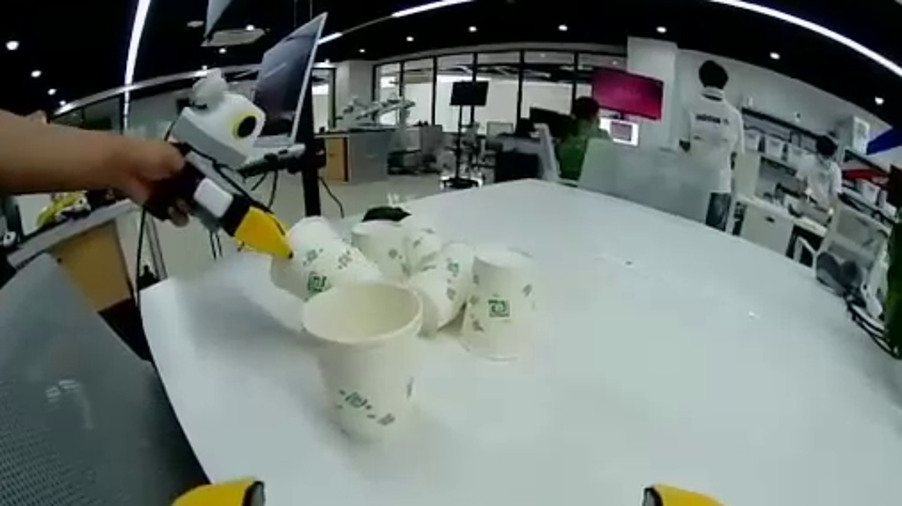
The white paper cup seen at (364, 326) — how wide is it in reality in cm?

approximately 5.8 cm

What is the longest dimension of the white paper cup seen at (364, 326) in cm?

approximately 10.3 cm

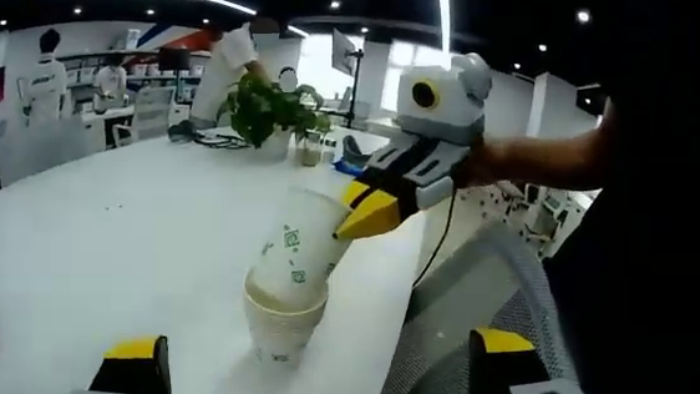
The paper cup seen at (302, 252) — how wide is it in reality in cm?

approximately 5.4 cm

